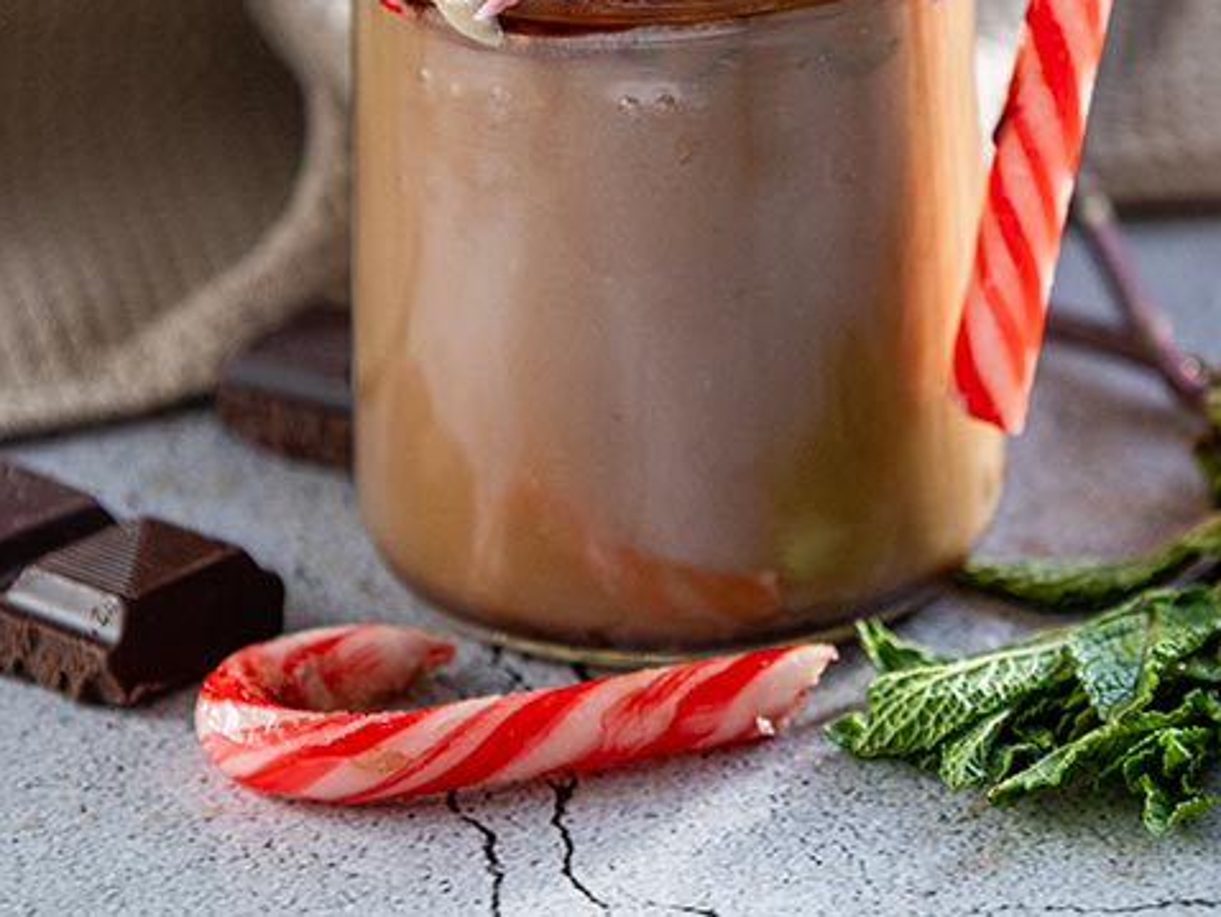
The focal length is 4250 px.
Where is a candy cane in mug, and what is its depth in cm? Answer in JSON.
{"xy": [1038, 67], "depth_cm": 52.4}
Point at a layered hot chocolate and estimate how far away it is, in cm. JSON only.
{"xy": [693, 190], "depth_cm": 50.5}
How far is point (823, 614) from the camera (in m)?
0.531
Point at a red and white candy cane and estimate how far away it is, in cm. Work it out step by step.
Location: (468, 739)
Opposite edges: (197, 724), (805, 693)
Span in pixels = √((805 − 197)² + (724 − 693)²) = 609 px
Real span ≈ 7.3 cm
Depth = focal length × real span ÷ span in pixels = 4250 × 7.3 ÷ 609 = 50.9 cm
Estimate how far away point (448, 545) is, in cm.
53.4
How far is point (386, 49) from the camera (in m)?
0.520
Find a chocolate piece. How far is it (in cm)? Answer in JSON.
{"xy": [54, 586], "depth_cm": 53.1}
